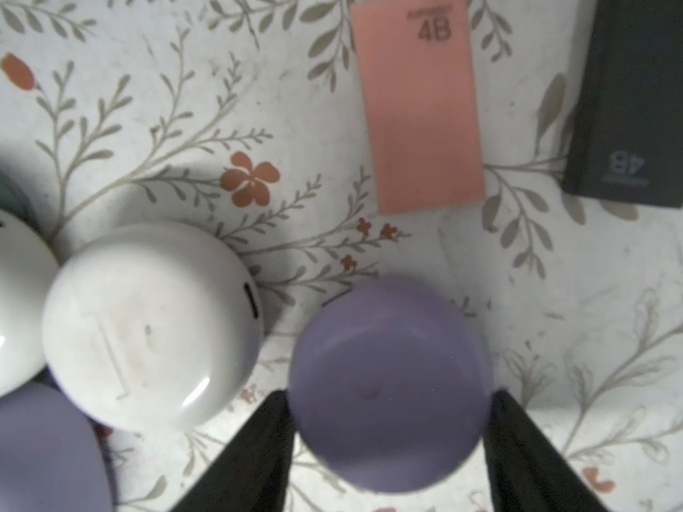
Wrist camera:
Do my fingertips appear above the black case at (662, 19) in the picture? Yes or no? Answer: No
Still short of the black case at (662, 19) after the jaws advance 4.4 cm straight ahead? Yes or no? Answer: No
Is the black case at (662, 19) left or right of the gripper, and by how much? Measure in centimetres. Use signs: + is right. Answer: 5.6
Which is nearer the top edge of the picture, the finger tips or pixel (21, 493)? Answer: The finger tips
